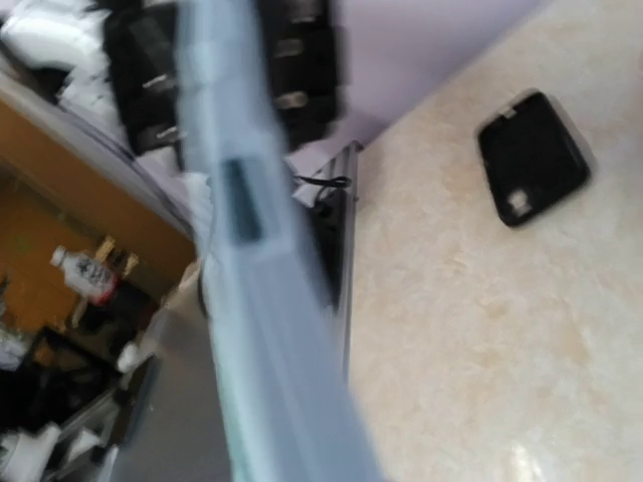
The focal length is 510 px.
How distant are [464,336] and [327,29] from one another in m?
0.23

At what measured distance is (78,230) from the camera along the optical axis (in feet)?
20.62

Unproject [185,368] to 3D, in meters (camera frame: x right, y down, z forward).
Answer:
(-0.184, 0.178, 0.697)

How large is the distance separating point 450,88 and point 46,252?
6049mm

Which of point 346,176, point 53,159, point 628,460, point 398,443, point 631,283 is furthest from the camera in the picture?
point 53,159

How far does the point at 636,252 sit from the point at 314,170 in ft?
1.89

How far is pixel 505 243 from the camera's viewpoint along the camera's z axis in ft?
1.21

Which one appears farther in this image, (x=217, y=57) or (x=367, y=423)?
(x=367, y=423)

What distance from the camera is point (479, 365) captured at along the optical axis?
317 mm

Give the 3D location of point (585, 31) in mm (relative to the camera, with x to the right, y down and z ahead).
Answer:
(267, -208, 452)

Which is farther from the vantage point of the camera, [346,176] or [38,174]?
[38,174]

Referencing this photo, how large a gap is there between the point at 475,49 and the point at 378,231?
30.1 cm

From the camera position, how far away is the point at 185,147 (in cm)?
19.0

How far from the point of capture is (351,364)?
0.42 meters

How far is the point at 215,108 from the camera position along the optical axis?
0.08 meters

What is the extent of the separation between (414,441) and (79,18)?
398 millimetres

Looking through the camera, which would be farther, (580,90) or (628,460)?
(580,90)

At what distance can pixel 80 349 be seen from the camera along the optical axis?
3.42m

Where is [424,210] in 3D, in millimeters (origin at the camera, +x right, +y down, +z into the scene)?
(103, -30, 485)

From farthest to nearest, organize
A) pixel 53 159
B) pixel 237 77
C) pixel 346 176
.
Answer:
pixel 53 159 → pixel 346 176 → pixel 237 77

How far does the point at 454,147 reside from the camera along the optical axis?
513 mm

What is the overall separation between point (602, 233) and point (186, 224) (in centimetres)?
65.0

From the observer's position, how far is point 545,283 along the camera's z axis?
0.32 m
